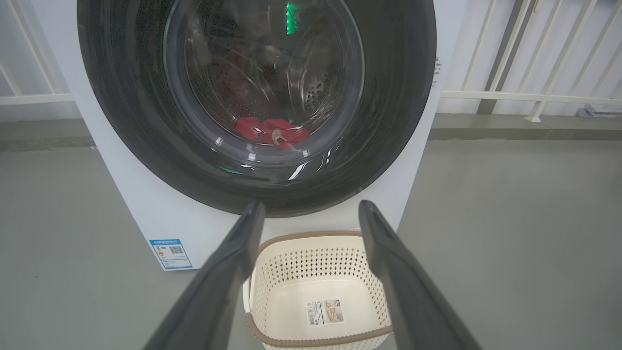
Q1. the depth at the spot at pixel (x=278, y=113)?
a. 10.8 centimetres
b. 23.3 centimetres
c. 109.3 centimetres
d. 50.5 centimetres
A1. d.

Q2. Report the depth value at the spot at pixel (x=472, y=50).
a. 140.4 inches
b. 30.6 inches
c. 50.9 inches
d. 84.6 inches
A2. c.

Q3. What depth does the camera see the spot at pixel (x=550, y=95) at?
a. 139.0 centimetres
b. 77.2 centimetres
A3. a.

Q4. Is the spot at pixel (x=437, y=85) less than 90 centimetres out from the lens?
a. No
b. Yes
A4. b.

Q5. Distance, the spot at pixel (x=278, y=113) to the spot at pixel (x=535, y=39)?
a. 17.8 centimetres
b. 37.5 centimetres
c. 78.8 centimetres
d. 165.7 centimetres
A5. d.

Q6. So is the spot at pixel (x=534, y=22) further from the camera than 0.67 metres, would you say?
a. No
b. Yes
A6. b.

